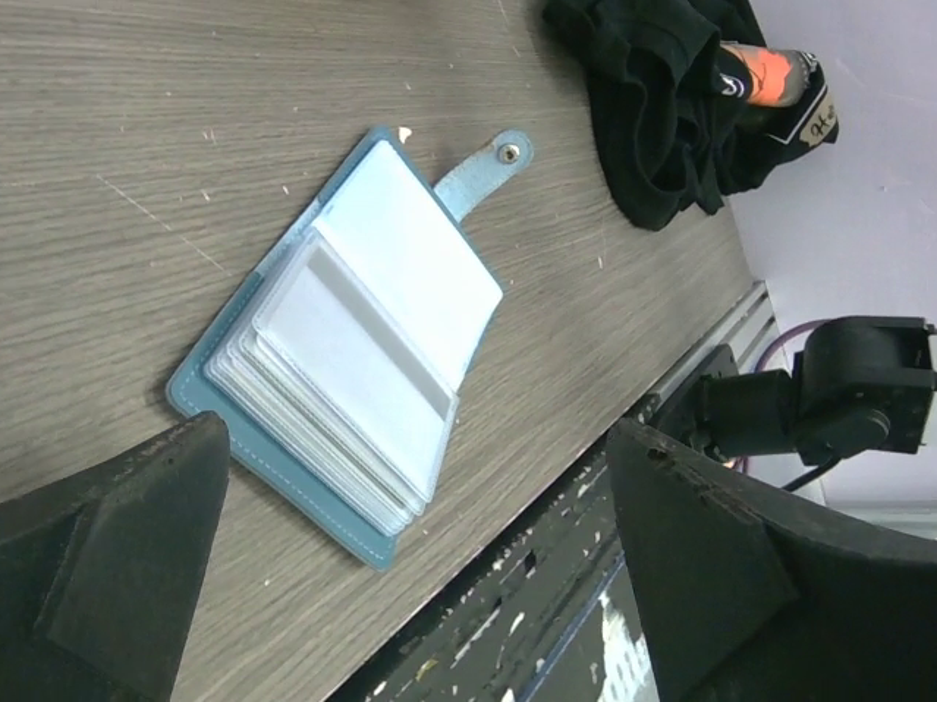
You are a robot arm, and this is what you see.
- At what distance from the camera does the card holder at (349, 352) appear (cm)? Digits only.
= 22.3
- Relative to the hand, does the card holder at (349, 352) fall on the left or right?
= left
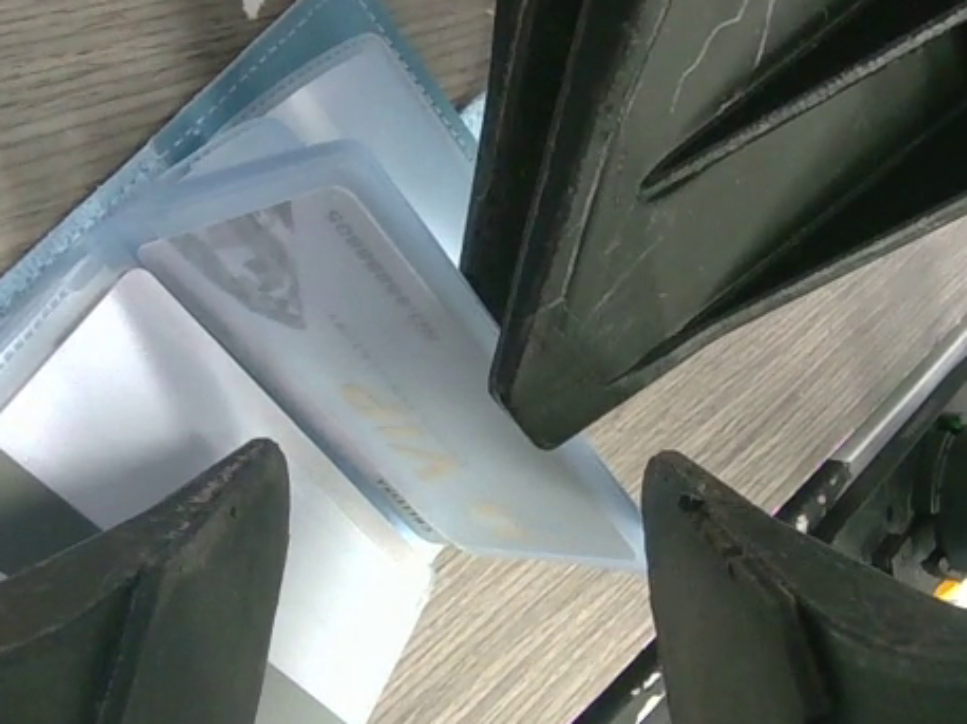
- At what distance from the camera does the big black wedge at (767, 121) appear (cm)? Digits only.
= 10.5
- Relative to the hand, does the big black wedge at (767, 121) fall on the left or right?
= right
